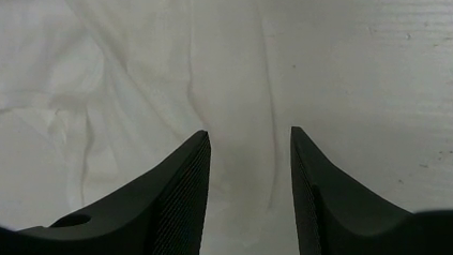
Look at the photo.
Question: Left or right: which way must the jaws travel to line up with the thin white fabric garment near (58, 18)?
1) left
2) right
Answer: 1) left

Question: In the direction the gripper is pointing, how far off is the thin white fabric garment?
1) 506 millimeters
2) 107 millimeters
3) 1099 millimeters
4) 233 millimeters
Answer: 2) 107 millimeters

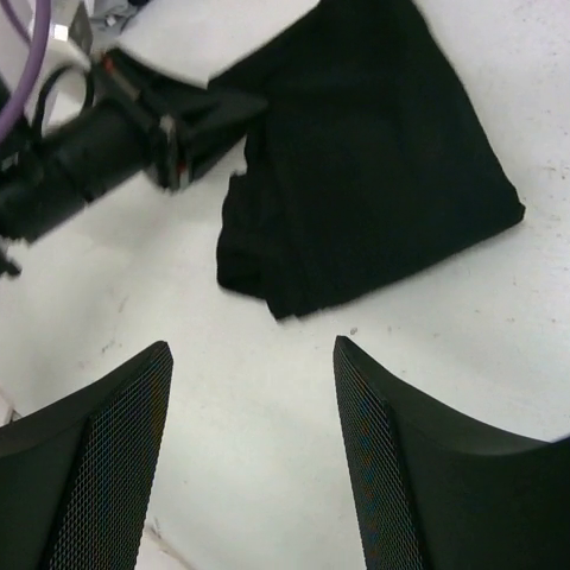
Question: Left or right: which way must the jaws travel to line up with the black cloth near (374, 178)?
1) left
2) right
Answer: 2) right

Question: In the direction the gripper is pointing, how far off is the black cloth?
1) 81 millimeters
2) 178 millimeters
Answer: 2) 178 millimeters

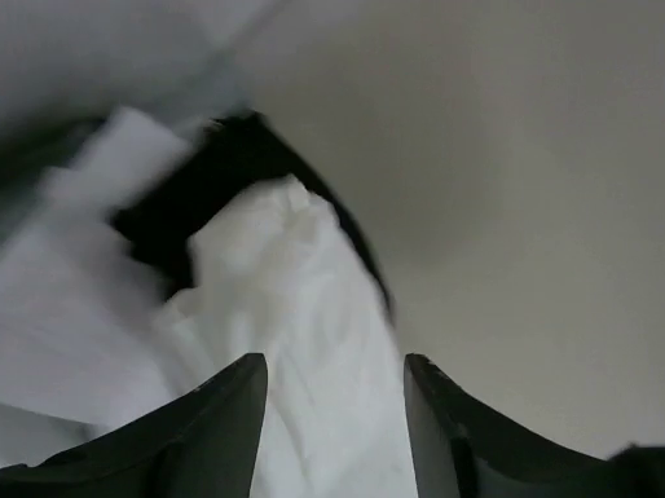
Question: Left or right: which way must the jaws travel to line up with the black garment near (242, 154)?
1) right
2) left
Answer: 2) left

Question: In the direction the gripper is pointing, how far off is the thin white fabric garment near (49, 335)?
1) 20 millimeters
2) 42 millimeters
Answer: 2) 42 millimeters

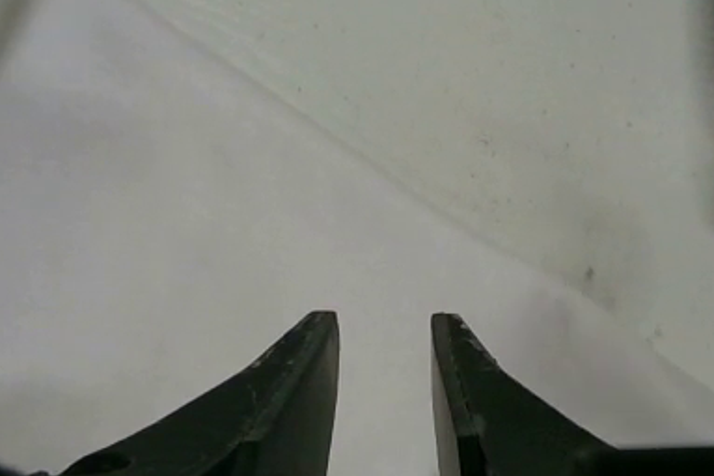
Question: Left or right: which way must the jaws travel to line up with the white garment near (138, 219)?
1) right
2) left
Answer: 2) left

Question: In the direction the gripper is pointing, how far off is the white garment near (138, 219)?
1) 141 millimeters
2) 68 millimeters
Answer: 2) 68 millimeters

